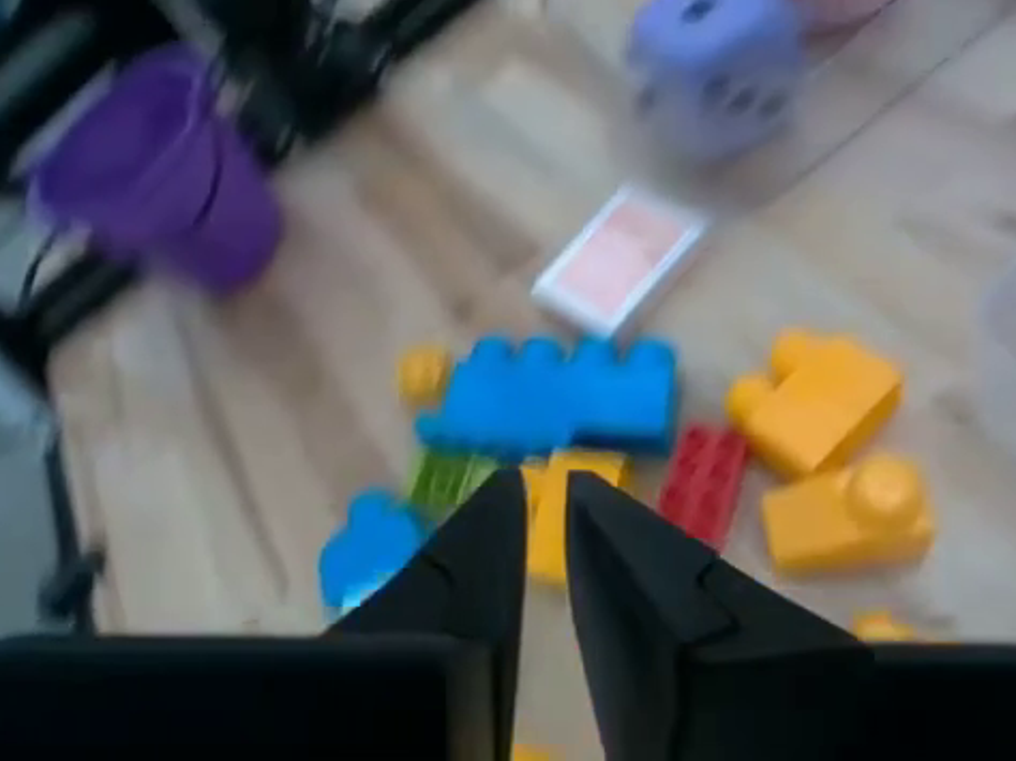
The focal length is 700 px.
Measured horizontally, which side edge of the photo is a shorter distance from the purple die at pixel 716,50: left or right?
right
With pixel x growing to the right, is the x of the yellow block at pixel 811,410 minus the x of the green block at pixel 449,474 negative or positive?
positive
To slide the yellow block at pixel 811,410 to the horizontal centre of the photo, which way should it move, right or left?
left
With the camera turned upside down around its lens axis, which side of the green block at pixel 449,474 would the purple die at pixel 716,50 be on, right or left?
left
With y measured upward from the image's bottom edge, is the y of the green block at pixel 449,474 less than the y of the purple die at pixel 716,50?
yes
